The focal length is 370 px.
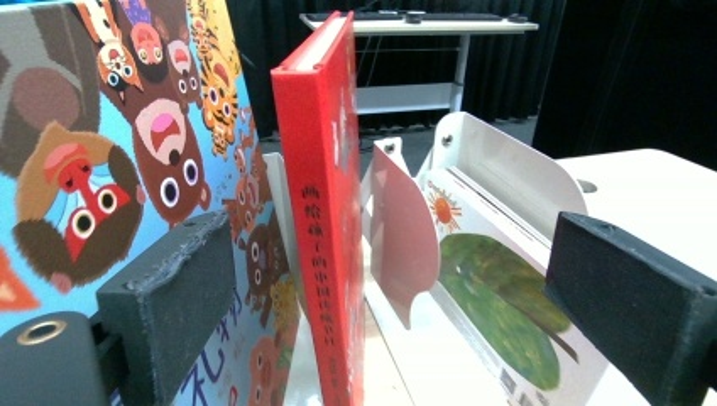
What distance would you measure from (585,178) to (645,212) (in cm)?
10.1

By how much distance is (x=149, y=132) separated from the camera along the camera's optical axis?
0.129 meters

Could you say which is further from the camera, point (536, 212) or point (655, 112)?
point (655, 112)

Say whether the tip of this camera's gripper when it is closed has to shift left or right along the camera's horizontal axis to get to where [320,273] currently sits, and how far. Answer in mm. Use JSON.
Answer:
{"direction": "left", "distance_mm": 21}

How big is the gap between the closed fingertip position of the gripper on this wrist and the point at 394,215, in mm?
157

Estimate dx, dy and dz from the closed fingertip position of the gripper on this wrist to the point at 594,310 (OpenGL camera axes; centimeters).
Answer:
(4.0, -1.5, 3.7)

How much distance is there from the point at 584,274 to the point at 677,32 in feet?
5.786

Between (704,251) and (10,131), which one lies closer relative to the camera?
(10,131)

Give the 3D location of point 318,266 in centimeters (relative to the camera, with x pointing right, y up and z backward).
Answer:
(-1.2, -1.9, -10.8)

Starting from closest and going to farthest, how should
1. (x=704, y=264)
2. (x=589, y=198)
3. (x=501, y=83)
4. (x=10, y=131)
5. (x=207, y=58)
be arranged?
(x=10, y=131) → (x=207, y=58) → (x=704, y=264) → (x=589, y=198) → (x=501, y=83)

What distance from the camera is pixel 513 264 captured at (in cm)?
22.7

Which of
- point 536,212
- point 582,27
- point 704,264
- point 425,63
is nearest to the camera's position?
point 536,212

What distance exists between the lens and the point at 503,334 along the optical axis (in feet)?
0.835

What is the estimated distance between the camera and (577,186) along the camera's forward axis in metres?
0.200

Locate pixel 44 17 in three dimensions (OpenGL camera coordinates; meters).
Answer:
(-0.078, 0.046, -0.091)

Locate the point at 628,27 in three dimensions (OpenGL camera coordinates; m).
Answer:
(1.026, 0.667, -1.385)

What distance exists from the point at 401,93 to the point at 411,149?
15.11 inches

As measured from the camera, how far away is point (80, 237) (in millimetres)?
97

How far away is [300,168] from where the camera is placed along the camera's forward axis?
0.090 m

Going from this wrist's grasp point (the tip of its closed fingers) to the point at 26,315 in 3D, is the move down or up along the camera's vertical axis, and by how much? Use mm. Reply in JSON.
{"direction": "down", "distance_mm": 18}

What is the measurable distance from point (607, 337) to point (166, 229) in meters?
0.137

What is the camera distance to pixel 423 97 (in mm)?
2129

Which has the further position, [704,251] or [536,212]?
[704,251]

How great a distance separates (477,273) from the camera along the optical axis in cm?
26.7

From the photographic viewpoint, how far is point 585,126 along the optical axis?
1.637 metres

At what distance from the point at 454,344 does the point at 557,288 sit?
0.795 ft
